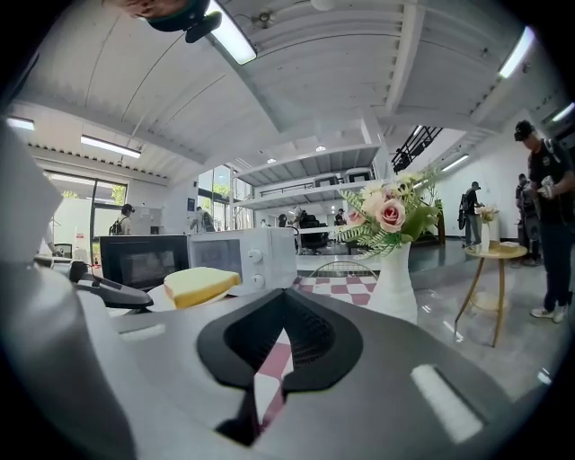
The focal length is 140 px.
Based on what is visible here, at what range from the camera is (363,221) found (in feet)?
0.713

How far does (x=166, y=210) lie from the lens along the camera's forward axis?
3.175 meters

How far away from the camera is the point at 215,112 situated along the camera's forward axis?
64.30 inches

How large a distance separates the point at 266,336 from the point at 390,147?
20.370 feet

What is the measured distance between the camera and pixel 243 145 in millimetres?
2421

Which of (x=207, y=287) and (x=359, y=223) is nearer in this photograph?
(x=207, y=287)

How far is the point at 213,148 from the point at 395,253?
3.408 meters

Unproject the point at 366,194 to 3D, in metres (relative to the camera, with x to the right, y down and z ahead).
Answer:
(0.126, -0.046, 0.194)

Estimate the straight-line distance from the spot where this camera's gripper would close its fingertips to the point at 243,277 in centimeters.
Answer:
37.2

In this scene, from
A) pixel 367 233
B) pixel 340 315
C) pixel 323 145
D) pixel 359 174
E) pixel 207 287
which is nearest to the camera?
pixel 340 315

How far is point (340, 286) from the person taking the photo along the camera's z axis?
510 mm

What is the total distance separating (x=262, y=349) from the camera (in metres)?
0.075

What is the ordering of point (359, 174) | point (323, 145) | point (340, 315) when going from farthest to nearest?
point (323, 145) > point (359, 174) > point (340, 315)

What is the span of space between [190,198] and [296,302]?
500.6cm

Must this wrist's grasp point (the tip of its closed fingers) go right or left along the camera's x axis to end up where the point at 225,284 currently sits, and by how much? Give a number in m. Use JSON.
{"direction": "left", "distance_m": 0.090}

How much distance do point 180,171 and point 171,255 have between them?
3944 mm

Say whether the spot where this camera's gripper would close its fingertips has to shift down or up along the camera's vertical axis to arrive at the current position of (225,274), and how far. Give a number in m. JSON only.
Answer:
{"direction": "down", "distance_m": 0.033}

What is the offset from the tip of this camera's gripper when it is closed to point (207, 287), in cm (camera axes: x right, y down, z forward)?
(-10.7, 3.9, 6.6)

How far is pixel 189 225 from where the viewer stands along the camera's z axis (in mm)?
3742

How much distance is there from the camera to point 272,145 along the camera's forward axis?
7.436 feet

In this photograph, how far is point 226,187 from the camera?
16.545ft

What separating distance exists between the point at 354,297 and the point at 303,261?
1.134 metres

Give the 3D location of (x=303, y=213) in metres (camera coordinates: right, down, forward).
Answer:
(0.448, -0.284, 3.579)

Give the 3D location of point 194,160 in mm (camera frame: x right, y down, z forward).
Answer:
(-2056, -1428, 2557)

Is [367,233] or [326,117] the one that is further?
[326,117]

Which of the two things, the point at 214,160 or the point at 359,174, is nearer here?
the point at 359,174

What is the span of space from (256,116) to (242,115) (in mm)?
235
